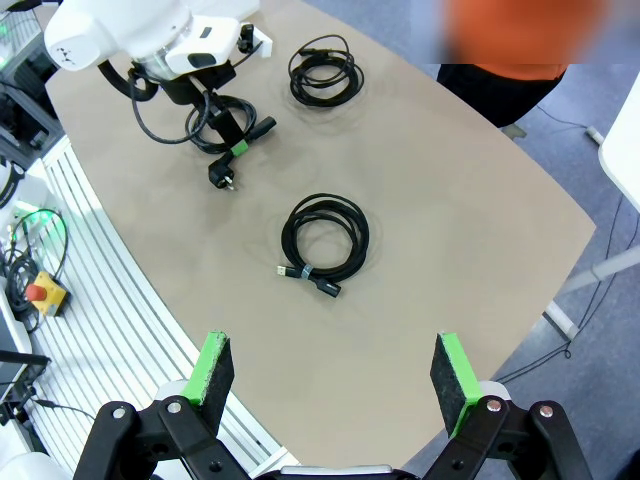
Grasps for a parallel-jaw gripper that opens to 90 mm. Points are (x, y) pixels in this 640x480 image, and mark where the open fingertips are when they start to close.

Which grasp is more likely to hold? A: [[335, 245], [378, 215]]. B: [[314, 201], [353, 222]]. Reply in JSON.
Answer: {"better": "A", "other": "too_narrow"}

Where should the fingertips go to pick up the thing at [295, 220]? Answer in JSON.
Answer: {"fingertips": [[341, 239], [374, 230]]}

